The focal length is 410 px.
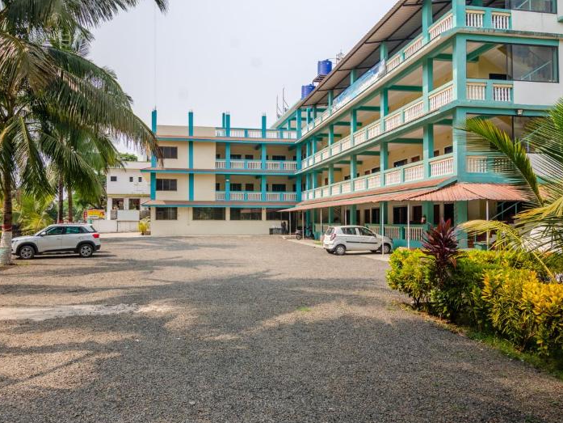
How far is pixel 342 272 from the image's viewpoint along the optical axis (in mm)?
13297

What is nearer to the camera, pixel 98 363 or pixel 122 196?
pixel 98 363

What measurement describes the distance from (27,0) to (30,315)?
6017 millimetres

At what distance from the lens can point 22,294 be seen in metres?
8.66

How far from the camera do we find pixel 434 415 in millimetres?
3649

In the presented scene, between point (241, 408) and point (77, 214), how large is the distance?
67.5 meters

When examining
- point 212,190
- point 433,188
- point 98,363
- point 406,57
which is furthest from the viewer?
point 212,190

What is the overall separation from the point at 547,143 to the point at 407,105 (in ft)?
48.1

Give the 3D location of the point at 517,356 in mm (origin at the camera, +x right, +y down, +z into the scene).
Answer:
(2869, 1772, 5321)

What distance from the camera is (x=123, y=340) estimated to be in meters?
5.54

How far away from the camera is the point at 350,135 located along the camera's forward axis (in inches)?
1021

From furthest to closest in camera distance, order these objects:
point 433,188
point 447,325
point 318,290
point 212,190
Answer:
point 212,190 → point 433,188 → point 318,290 → point 447,325

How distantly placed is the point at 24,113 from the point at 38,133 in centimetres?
83

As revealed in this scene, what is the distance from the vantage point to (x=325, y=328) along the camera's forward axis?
6417 millimetres

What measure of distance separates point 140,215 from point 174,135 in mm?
18861

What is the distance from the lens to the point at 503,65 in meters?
18.9

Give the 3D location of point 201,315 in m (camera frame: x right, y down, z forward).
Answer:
(-1.41, 1.81, 7.15)

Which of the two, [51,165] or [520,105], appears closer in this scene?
[51,165]

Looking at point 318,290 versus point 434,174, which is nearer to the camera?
point 318,290

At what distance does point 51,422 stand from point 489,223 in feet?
19.1

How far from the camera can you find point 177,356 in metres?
4.98

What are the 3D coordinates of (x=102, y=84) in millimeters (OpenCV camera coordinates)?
(-4508, -3180, 10017)

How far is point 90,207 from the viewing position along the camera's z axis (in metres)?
69.8
